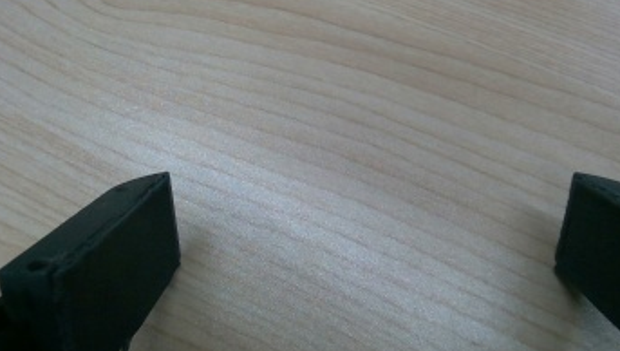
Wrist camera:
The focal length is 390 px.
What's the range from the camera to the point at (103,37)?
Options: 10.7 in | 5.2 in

5.2 in

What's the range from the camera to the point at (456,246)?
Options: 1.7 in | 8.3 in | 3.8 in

3.8 in

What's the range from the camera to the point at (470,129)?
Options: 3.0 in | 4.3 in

4.3 in

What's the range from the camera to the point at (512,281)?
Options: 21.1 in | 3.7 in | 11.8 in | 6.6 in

3.7 in

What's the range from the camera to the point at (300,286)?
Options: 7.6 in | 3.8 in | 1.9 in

3.8 in

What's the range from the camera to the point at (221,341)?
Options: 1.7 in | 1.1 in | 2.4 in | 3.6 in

3.6 in

